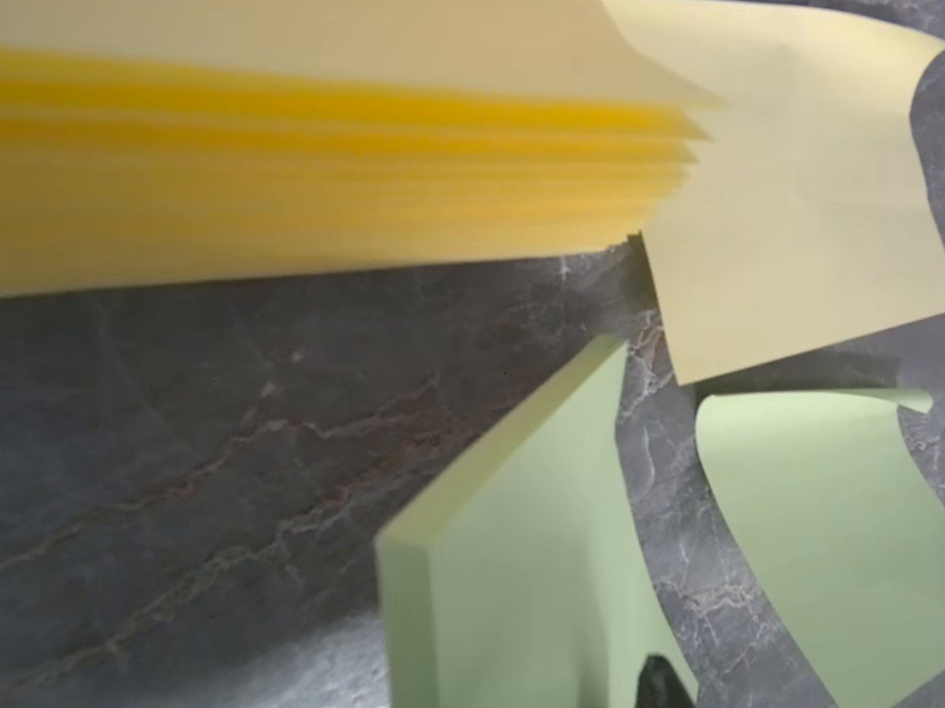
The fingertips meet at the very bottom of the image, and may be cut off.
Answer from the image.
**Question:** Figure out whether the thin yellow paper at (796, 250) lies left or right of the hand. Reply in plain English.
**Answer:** The thin yellow paper at (796, 250)? right.

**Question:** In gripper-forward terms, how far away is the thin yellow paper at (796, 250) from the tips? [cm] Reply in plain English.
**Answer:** Approx. 7.6 cm.

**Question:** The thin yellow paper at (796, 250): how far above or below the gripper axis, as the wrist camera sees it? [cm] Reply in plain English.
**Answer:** Should be 4.2 cm up.

